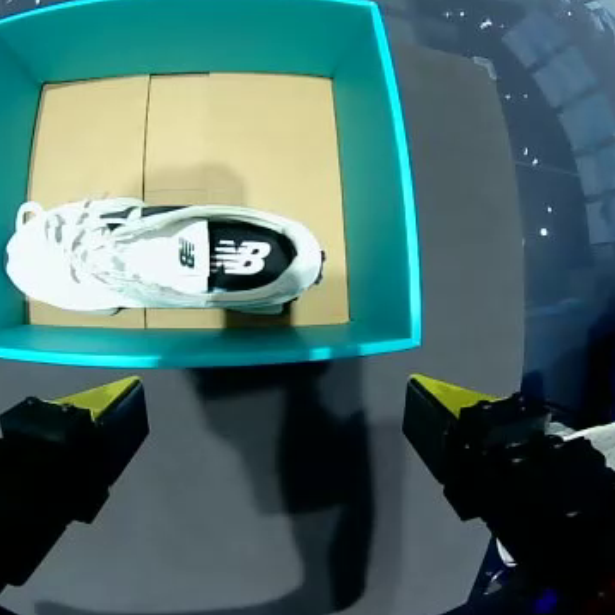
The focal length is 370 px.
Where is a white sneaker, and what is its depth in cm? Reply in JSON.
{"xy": [158, 256], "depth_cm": 26.7}
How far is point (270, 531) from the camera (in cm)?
34.7
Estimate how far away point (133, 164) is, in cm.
35.8
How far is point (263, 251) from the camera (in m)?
0.322
